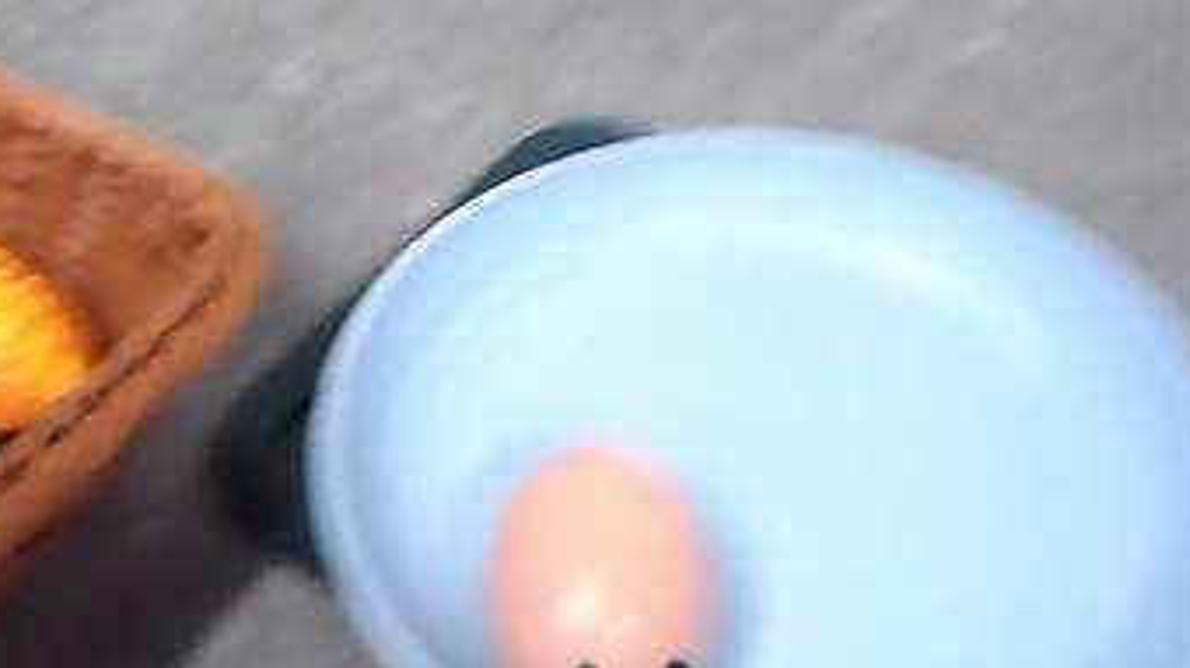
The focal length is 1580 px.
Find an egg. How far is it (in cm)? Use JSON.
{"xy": [600, 578], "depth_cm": 29.2}
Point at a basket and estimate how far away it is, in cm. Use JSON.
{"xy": [131, 229], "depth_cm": 34.6}
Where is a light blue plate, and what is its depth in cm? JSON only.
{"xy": [964, 456], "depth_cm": 36.4}
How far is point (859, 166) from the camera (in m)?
0.405
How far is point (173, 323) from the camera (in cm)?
30.8
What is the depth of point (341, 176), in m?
0.436
